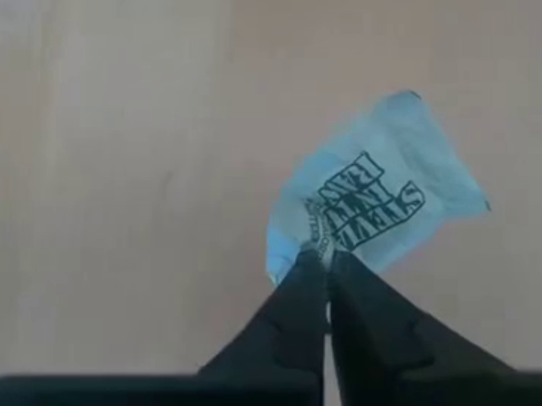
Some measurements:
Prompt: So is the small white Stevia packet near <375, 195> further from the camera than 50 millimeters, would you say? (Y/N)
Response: Y.

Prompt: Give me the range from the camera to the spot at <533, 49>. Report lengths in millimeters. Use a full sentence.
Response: In camera coordinates, the spot at <533, 49> has a depth of 144 millimeters.

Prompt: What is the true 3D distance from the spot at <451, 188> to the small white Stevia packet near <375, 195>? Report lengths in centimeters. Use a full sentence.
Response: The distance separating the spot at <451, 188> and the small white Stevia packet near <375, 195> is roughly 1.9 centimeters.

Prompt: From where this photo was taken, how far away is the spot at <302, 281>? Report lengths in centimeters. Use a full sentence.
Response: The z-distance from the camera to the spot at <302, 281> is 8.9 centimeters.

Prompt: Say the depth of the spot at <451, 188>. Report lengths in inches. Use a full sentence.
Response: The spot at <451, 188> appears at a camera distance of 4.5 inches.

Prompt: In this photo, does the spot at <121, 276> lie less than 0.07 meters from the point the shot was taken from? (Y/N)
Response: N.

